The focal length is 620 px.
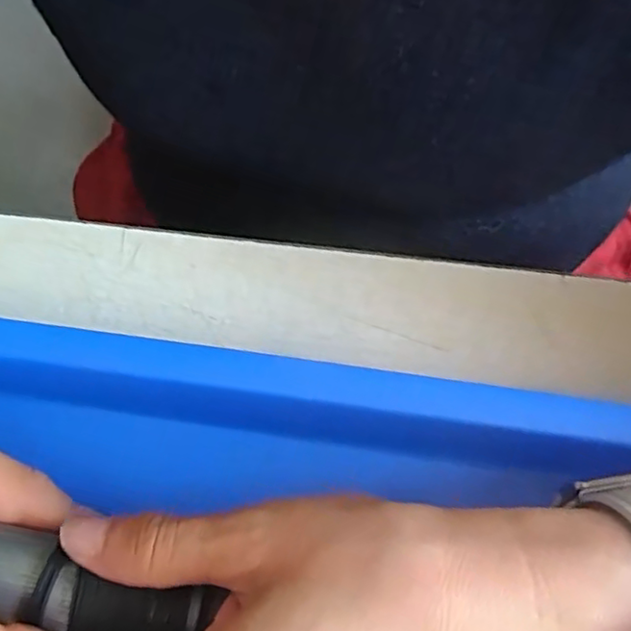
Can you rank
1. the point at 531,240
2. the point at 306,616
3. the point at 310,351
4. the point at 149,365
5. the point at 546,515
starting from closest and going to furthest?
the point at 306,616, the point at 546,515, the point at 149,365, the point at 310,351, the point at 531,240

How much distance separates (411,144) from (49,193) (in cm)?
97.2

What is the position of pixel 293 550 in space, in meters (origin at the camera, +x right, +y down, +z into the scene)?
(-0.006, 0.059, 0.150)

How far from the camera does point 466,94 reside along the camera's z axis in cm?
20.2

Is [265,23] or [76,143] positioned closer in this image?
[265,23]

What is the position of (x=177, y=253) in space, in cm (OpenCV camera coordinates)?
(-5.9, -2.5, 26.0)

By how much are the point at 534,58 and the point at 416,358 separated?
110mm

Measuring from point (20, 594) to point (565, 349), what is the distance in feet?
0.683

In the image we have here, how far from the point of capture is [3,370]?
0.681ft

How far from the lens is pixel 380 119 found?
0.710 ft

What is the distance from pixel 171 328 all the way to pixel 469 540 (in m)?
0.146

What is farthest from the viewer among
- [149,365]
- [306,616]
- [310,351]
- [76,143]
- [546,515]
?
[76,143]

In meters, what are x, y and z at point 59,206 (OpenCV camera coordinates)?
(-0.440, -0.185, 1.045)

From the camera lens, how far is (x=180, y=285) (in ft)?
0.842

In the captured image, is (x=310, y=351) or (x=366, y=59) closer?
(x=366, y=59)

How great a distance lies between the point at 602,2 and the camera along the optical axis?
17.9 centimetres

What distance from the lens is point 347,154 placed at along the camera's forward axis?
237mm

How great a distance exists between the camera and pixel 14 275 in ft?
0.830

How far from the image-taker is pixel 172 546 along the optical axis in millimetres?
158

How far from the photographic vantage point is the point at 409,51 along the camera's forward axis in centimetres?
19.4

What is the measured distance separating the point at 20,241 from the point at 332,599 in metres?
0.198

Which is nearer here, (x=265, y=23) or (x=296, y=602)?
(x=296, y=602)

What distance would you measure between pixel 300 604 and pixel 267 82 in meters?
0.168
